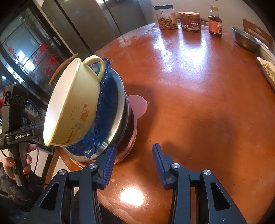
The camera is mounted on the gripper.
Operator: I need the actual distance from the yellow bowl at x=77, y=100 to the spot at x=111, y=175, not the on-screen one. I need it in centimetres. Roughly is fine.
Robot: Approx. 13 cm
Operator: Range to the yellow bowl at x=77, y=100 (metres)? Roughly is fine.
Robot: Approx. 0.08 m
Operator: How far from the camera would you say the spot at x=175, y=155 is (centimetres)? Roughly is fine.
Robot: Approx. 13 cm
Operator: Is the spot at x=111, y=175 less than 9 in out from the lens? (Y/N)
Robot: Y
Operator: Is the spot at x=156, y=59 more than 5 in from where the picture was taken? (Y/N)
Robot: Y
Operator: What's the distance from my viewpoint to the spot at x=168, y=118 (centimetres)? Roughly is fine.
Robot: Approx. 16 cm
